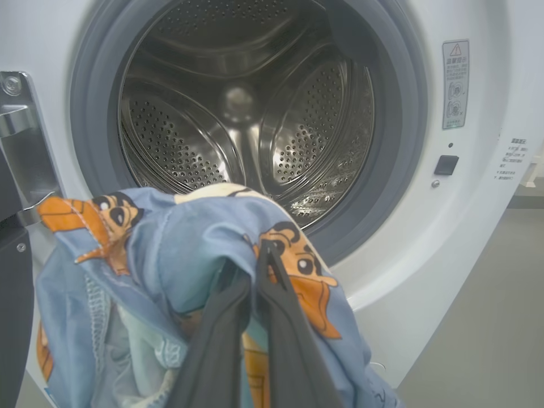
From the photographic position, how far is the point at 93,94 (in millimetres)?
200

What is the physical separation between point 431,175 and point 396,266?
0.399 feet

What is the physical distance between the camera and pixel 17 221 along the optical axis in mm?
208

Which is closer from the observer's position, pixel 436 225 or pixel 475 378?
pixel 436 225

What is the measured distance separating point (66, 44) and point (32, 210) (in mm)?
134

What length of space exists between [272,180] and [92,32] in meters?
0.463

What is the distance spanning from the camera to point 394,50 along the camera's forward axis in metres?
0.223

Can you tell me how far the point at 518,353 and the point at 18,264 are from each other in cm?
89.9

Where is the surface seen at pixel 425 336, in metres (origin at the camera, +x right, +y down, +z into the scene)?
(0.233, 0.202, 0.433)

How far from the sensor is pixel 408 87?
243 mm

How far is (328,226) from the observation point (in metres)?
0.343

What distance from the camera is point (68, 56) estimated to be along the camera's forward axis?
0.183m

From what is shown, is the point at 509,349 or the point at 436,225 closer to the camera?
the point at 436,225

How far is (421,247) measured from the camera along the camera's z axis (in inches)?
13.42

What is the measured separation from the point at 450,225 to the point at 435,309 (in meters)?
0.147

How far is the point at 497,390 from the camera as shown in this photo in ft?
1.789

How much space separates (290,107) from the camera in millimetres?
547

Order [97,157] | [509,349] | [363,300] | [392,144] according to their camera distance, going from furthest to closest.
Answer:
[509,349], [363,300], [392,144], [97,157]

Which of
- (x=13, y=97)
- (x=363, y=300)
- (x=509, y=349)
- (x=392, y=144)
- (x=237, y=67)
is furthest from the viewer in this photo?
(x=509, y=349)

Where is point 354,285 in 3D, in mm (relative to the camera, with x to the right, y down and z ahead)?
(106, 106, 368)

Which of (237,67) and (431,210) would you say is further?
(237,67)

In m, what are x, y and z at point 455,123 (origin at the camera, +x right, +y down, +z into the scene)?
(0.178, -0.078, 0.272)
